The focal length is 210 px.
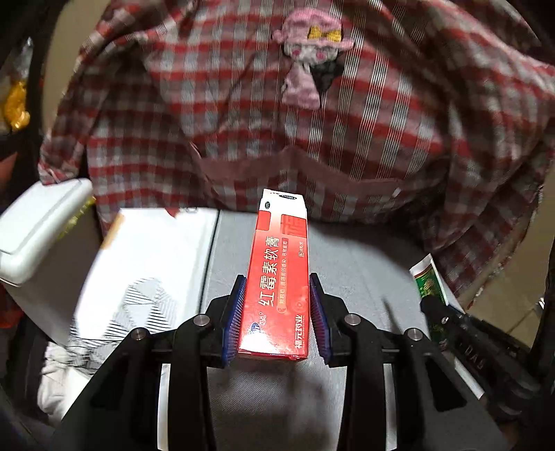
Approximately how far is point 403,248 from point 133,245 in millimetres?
420

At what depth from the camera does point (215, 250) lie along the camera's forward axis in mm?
252

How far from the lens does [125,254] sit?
0.639 ft

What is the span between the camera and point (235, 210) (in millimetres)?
327

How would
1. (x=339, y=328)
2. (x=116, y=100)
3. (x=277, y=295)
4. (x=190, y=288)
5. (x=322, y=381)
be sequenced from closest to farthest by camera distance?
(x=339, y=328) < (x=277, y=295) < (x=322, y=381) < (x=190, y=288) < (x=116, y=100)

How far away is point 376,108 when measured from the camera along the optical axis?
20.0cm

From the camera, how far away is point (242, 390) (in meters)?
0.13

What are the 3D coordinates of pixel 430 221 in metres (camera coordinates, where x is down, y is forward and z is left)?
(-0.007, 0.266, -0.233)

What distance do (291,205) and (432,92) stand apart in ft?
0.72

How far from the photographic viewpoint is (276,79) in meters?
0.25

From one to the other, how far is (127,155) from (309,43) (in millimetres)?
330

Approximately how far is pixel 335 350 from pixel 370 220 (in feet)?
1.07

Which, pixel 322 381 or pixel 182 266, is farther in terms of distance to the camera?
pixel 182 266

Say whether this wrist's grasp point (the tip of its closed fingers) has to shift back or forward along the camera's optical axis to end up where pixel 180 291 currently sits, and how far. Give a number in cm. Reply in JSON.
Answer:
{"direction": "forward", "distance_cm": 5.8}

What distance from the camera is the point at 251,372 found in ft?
0.47

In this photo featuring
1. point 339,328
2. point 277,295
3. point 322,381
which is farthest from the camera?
point 322,381

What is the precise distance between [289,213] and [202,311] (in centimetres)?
12.3

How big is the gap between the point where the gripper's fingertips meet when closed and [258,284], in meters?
0.03

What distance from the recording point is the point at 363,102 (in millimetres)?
204

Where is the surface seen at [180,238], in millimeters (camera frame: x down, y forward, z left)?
(15, 246, 122)

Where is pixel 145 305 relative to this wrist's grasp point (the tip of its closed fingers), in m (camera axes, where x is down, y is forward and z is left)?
(0.039, 0.031, 0.123)

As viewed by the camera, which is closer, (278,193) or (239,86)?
(278,193)

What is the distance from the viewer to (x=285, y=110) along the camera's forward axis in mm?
259

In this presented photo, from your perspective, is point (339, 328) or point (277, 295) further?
point (277, 295)

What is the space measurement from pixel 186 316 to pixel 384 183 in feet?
0.87

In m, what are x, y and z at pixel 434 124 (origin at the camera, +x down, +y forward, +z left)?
(-0.115, 0.174, -0.178)

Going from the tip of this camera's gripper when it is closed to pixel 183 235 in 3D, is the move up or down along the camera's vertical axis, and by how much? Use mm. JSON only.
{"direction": "up", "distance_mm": 23}
